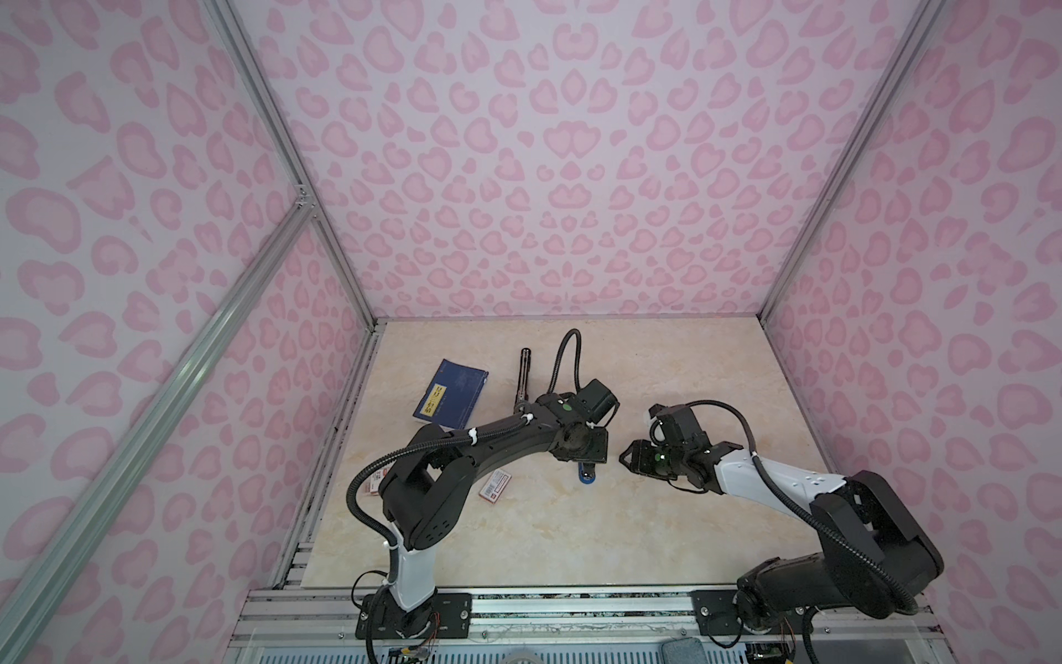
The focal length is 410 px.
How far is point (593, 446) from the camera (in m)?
0.796
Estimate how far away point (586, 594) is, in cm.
78.1
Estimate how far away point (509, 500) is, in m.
0.889
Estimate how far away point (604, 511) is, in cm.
87.3
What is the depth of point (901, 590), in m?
0.405
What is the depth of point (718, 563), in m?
0.814
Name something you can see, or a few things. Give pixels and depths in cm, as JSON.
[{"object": "aluminium front rail frame", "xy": [569, 623], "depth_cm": 74.3}]
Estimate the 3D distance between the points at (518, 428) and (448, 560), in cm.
42.1
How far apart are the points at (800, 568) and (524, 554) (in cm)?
47.9
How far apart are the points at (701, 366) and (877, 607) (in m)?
0.733
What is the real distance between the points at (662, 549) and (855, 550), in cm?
45.8
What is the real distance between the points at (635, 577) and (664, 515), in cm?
13.9
